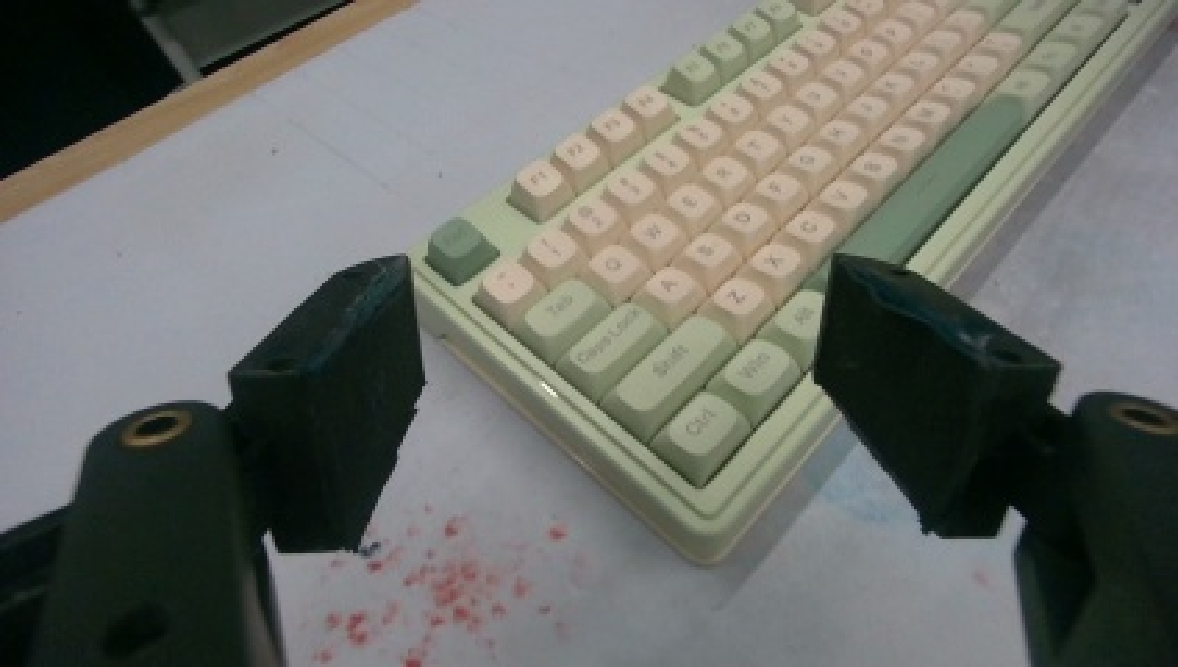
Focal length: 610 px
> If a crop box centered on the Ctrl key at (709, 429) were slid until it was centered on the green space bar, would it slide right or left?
right
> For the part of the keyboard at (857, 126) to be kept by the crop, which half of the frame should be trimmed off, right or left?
left
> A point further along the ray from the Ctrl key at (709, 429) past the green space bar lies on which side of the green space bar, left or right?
right
